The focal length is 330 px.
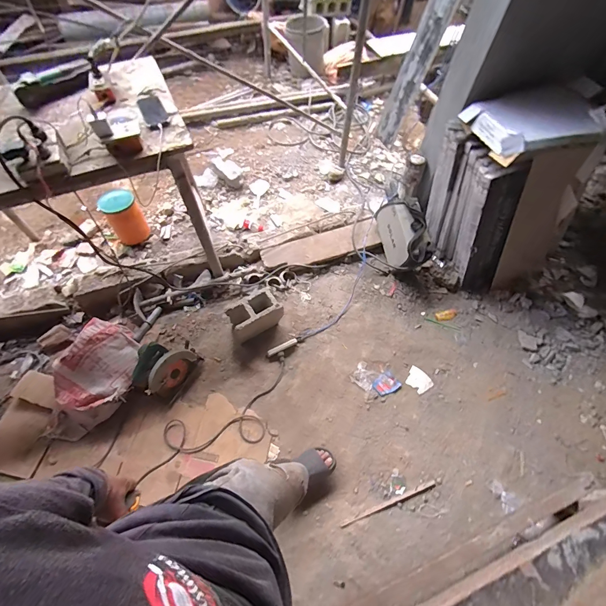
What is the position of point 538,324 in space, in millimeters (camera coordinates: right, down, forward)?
(1187, 107, 1685)

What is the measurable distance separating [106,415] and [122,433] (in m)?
0.098

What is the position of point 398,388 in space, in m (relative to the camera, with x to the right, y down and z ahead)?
(0.432, 0.386, 1.510)

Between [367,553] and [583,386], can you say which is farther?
[583,386]

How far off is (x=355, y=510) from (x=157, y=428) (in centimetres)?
85.5

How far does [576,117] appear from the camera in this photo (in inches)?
52.10

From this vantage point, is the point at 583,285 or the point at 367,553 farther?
the point at 583,285

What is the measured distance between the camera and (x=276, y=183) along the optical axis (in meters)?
2.129

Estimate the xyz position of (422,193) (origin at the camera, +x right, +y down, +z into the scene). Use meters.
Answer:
(0.657, -0.604, 1.843)

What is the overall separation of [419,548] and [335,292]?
44.32 inches

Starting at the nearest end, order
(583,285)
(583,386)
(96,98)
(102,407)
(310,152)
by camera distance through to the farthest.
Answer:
(96,98), (102,407), (583,386), (583,285), (310,152)

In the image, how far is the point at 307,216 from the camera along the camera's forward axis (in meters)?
1.931

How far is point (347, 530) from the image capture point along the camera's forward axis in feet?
4.074

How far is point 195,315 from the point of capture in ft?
5.473

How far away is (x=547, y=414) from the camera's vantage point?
4.864 feet

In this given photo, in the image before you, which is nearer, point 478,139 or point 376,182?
point 478,139

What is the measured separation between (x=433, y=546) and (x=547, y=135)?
1.597 metres

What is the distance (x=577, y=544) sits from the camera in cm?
83.1

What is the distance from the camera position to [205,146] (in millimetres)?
2280

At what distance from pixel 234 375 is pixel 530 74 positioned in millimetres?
1848

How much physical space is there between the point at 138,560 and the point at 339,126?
2.606 m

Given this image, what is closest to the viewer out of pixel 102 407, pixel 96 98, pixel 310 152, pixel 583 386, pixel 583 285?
pixel 96 98

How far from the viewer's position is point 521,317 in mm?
1702
